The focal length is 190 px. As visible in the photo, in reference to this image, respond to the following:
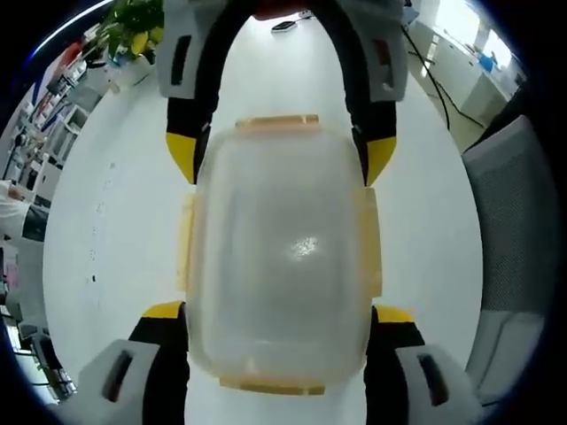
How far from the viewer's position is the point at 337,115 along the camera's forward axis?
0.208 meters

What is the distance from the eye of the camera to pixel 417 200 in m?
0.168

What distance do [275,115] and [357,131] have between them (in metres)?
0.159

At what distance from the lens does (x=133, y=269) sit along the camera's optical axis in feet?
0.595

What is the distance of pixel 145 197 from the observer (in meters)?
0.206

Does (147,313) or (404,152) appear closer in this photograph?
(147,313)

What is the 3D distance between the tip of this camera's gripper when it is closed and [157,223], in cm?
16.9

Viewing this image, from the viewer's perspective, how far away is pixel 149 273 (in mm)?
178

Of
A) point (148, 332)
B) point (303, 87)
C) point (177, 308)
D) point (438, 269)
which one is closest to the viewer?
point (148, 332)

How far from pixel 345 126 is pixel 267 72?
18.1cm

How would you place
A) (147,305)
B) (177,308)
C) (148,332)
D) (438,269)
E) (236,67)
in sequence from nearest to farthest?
(148,332) → (177,308) → (438,269) → (147,305) → (236,67)

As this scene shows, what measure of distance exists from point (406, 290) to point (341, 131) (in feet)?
0.632

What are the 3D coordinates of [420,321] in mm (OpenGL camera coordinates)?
(148, -107, -133)

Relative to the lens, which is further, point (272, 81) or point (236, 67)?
point (236, 67)

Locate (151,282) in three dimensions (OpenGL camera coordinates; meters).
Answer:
(-0.151, -0.074, -0.175)

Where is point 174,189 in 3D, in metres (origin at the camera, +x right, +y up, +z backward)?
(-0.131, 0.038, -0.203)

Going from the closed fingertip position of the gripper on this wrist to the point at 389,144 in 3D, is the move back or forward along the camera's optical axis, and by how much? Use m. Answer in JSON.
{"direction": "back", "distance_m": 0.034}

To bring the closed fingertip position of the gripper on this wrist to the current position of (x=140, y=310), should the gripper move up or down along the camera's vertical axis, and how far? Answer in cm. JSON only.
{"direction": "down", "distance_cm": 6.4}

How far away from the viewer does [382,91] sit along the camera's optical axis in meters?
0.066

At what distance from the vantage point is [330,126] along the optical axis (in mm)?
204

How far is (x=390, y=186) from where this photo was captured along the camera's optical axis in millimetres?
176

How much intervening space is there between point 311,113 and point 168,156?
8.00 inches

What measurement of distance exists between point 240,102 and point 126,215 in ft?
0.774

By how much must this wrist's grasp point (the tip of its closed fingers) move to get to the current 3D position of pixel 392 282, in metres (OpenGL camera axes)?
(0.110, -0.011, -0.026)

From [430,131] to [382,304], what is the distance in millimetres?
254

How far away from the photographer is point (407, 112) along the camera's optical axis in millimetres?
203

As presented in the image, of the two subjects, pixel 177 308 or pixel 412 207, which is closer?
pixel 177 308
